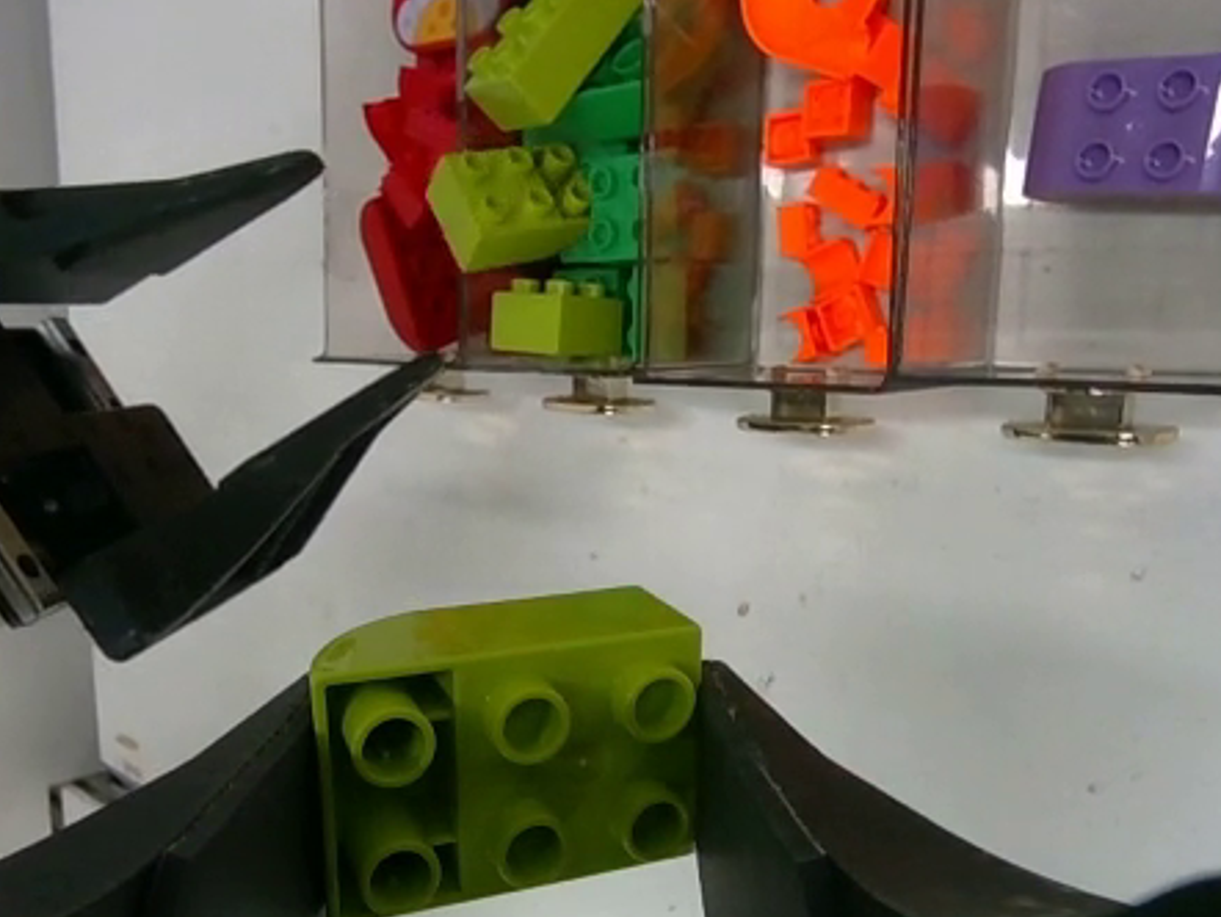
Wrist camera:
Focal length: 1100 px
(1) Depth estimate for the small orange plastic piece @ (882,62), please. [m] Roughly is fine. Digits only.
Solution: 0.30
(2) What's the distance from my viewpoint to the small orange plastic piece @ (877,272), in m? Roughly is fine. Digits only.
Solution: 0.32
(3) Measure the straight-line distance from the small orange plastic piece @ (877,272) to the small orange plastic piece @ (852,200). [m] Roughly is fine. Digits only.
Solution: 0.02
